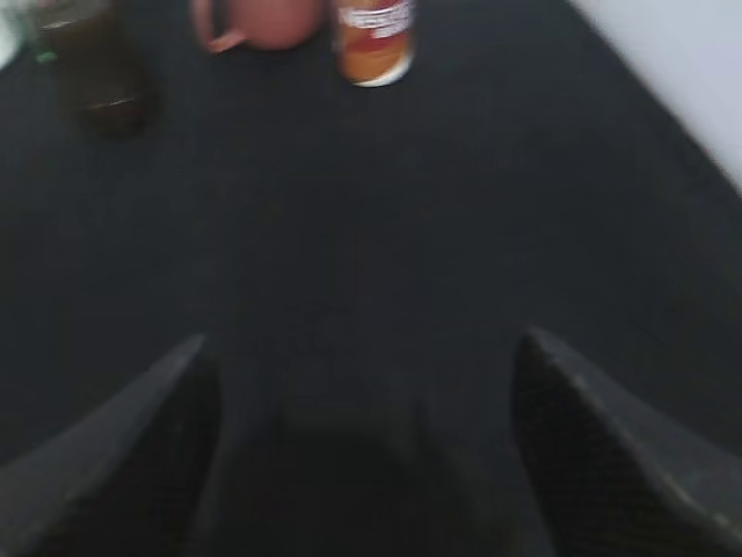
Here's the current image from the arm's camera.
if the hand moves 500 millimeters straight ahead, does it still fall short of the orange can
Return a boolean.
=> false
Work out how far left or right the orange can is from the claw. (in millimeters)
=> 11 millimeters right to line up with the orange can.
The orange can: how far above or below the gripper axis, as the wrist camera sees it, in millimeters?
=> 46 millimeters up in the wrist view.
